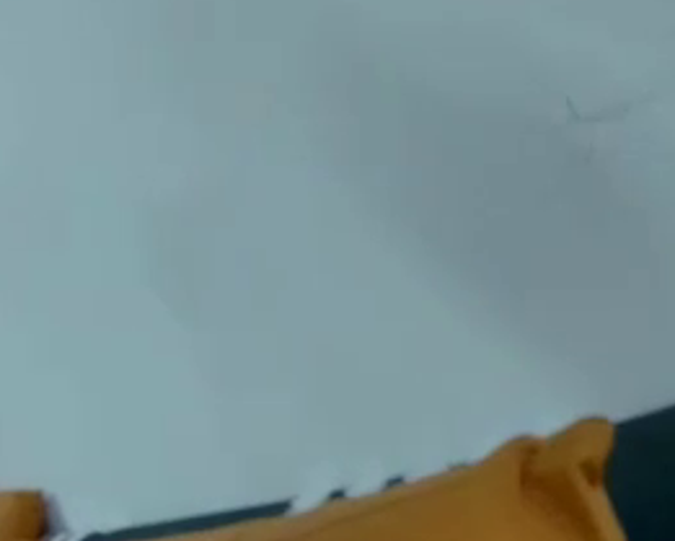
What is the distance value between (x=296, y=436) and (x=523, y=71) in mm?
426

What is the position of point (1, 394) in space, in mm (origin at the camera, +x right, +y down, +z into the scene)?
(-621, 182, 555)

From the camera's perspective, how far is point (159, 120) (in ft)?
1.519

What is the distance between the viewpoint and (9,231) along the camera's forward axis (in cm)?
55.0

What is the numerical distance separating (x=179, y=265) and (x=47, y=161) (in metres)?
0.310

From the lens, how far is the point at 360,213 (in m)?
0.386

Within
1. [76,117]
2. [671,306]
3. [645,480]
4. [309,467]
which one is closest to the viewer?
[645,480]

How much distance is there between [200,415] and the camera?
1.390 ft

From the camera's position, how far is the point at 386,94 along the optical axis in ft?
1.264

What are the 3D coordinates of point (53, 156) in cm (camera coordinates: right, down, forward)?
(-41.1, -19.4, 52.2)

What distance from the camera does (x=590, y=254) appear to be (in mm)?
323

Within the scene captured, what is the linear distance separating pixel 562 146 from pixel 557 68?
77mm

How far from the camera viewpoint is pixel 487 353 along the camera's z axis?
13.41 inches

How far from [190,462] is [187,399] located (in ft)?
0.272

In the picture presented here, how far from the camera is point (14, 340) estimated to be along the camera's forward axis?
0.541m

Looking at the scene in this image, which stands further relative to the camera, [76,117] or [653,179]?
[76,117]
